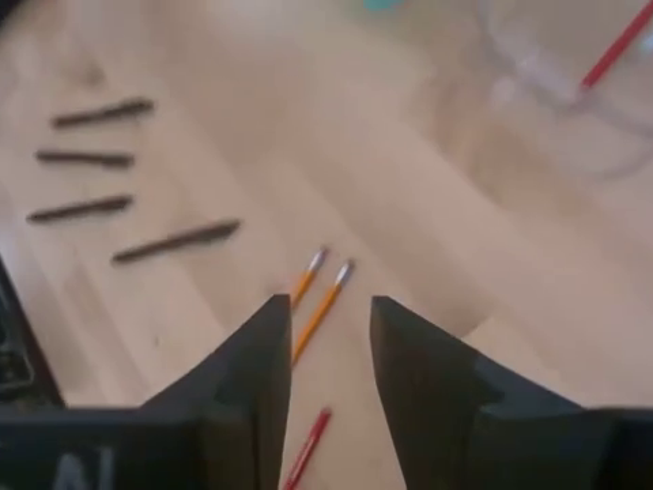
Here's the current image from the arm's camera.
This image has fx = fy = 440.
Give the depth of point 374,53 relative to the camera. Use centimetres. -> 37.9
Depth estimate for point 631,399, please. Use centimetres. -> 28.8
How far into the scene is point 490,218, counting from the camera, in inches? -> 13.0
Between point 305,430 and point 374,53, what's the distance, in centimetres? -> 31.4
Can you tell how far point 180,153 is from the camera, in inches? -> 16.6
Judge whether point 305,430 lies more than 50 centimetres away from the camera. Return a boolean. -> false
